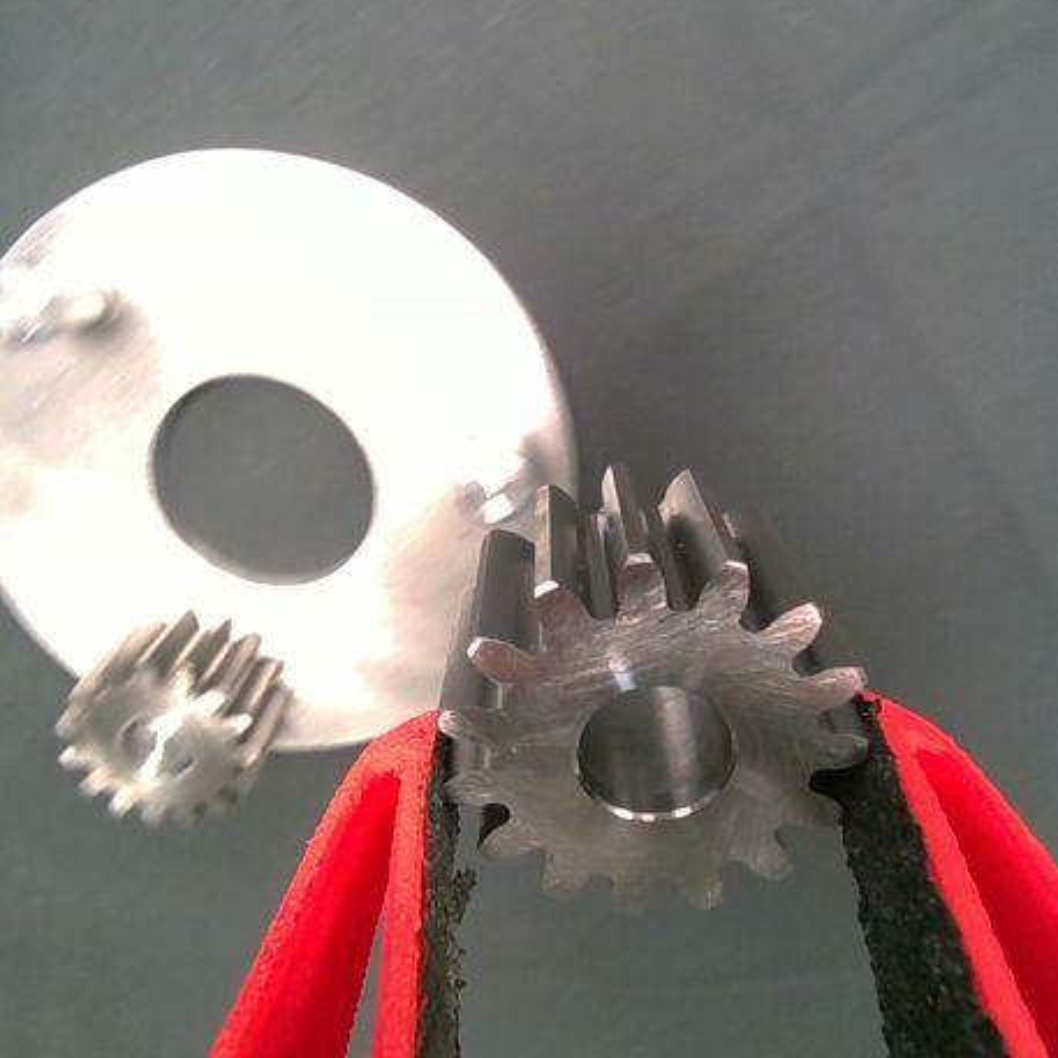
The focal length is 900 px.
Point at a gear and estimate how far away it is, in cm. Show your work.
Position in the image: (635, 711)
Endpoints: (485, 551), (784, 873)
Size in pixels = sqrt((784 - 485)**2 + (873 - 551)**2) = 439 px
True size ~ 4.5 cm
Distance from the camera = focal length * true size / size in pixels = 900 * 4.5 / 439 = 9.2 cm
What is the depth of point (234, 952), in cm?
25.3
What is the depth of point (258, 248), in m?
0.181
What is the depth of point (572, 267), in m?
0.189
